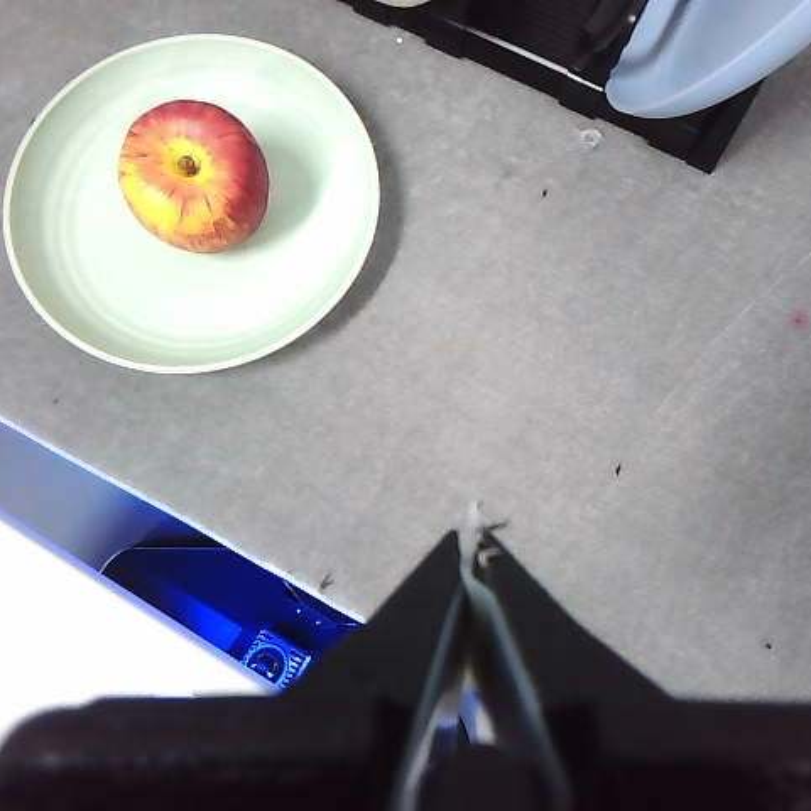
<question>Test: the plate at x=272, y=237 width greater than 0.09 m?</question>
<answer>yes</answer>
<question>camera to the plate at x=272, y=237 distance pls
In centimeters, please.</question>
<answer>42.4</answer>
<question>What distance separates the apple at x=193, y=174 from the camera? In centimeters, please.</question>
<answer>37.1</answer>
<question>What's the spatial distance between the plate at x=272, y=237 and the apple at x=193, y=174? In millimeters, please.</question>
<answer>61</answer>
